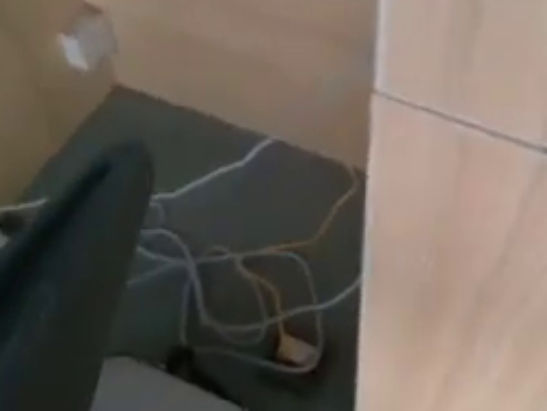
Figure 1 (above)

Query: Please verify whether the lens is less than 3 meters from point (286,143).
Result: yes
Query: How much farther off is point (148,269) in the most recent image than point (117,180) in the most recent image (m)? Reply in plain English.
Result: It's 1.13 meters deeper.
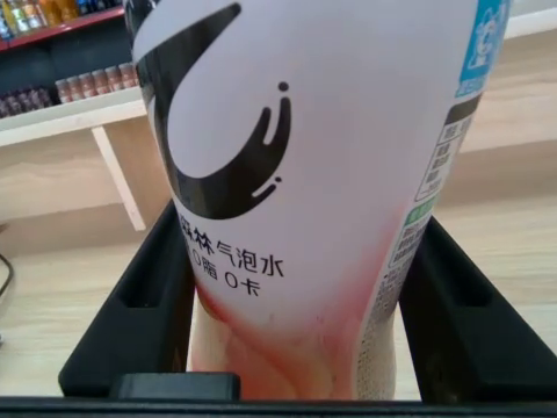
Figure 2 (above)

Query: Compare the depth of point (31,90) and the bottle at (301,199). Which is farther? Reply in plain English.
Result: Farther: point (31,90)
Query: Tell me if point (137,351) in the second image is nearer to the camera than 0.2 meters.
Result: yes
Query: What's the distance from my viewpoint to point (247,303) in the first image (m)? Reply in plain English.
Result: Around 1.18 meters.
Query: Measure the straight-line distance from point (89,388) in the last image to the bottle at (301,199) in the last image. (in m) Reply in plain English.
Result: Looks like 0.05 meters.
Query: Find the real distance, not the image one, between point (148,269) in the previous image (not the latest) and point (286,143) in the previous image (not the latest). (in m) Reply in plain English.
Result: approx 0.33 meters
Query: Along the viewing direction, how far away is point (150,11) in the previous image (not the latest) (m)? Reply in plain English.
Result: About 1.22 meters from the camera.
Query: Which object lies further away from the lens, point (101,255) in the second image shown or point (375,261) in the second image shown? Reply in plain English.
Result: Point (101,255) in the second image shown is deeper.
